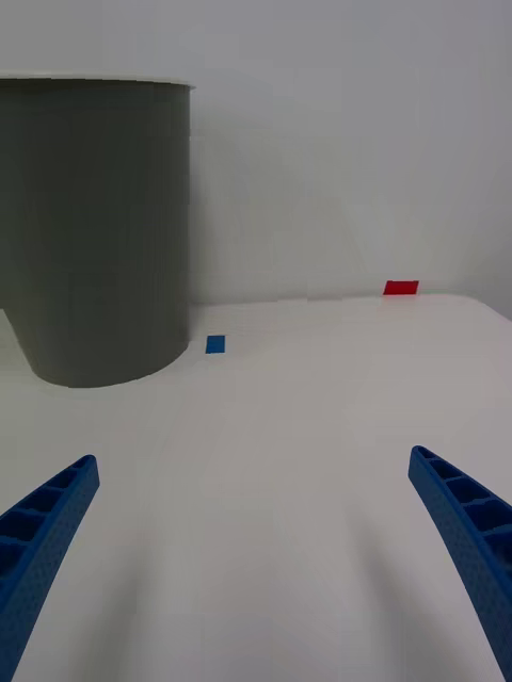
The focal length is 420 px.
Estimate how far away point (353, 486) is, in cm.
25.9
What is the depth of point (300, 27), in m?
0.41
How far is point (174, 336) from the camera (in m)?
0.39
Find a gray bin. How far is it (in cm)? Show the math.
Pixel: (96, 224)
Edges: (94, 80), (94, 387)
Apparent span = 387 - 80 = 307 px
Physical span: about 23.0 cm
Depth = focal length * physical span / apparent span = 420 * 23.0 / 307 = 31.5 cm
